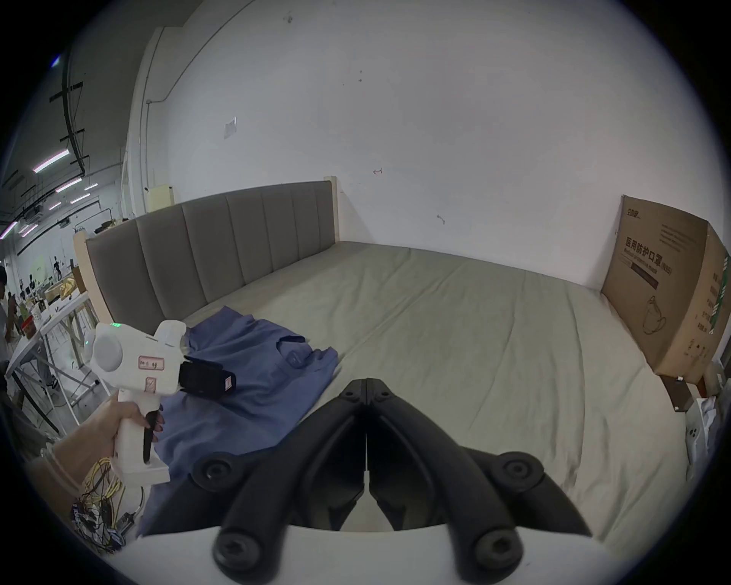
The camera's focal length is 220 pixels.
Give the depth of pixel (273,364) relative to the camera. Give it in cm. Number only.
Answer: 38.1
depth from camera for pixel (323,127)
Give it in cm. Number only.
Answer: 98.6
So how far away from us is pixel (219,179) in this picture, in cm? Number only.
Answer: 159.9
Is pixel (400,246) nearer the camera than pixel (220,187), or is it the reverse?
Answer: pixel (400,246)
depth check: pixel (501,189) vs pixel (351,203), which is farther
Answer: pixel (351,203)
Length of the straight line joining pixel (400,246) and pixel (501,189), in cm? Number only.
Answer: 57.7
